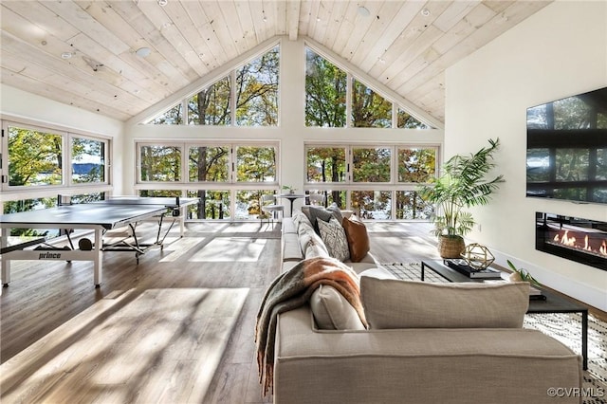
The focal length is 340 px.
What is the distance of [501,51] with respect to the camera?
4.44m

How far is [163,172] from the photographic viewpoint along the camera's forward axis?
323 inches

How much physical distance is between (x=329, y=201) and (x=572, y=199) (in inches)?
217

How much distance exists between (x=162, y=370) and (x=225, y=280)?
5.89ft

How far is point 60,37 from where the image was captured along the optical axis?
4184mm

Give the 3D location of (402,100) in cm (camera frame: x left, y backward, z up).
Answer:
(-238, -823, 244)

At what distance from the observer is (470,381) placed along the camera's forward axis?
1.06 meters

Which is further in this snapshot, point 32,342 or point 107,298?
point 107,298

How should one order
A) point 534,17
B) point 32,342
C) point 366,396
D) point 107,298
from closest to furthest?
point 366,396 < point 32,342 < point 107,298 < point 534,17

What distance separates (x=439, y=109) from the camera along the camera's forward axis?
7801 millimetres

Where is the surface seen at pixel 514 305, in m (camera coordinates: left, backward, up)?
(-0.76, -1.24, -0.38)

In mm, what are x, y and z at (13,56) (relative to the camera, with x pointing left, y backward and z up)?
(3516, -4164, 1767)

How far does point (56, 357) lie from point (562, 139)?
4601mm

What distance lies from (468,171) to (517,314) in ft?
12.7

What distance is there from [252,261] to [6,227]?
2.62m

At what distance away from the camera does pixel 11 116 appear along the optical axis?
4.78m

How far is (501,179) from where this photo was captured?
4.45m

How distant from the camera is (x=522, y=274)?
223cm

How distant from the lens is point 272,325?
1.31 meters

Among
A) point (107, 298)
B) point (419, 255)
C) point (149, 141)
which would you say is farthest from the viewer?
point (149, 141)

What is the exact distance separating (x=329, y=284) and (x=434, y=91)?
6733mm

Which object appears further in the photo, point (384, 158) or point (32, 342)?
point (384, 158)

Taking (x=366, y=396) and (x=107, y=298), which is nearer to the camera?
(x=366, y=396)
